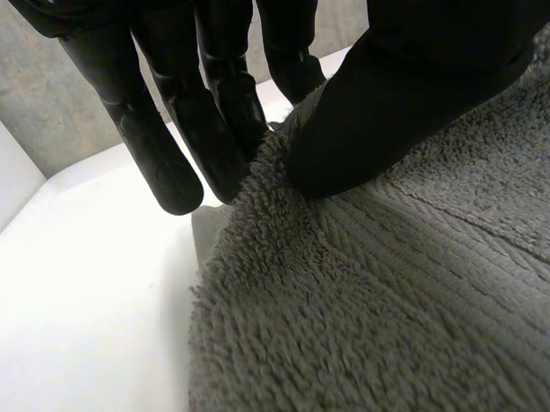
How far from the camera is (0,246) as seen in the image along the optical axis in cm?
38.6

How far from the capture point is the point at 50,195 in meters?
0.477

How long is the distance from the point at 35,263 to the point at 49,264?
0.072ft

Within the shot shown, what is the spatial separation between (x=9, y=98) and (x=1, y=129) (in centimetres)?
5.1

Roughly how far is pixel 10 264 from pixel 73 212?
0.087 meters

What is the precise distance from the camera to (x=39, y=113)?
541 mm

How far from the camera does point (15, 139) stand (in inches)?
21.54

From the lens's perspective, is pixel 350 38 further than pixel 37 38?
Yes

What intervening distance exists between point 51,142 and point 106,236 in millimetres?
330

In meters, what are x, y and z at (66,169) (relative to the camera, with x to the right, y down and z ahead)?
(-0.345, -0.060, 0.567)

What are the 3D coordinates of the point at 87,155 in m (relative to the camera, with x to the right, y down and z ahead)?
(-0.317, -0.086, 0.581)

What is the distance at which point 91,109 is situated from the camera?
55.7 cm

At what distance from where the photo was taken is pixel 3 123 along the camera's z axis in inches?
21.09

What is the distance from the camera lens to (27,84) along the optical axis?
0.521 meters

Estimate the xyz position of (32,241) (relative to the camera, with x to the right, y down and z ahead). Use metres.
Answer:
(-0.267, 0.039, 0.376)

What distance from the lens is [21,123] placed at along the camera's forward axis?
54.2 centimetres

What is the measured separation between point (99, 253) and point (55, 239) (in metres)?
0.090

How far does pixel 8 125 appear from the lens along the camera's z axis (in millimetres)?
538

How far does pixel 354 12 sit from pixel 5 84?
565 millimetres
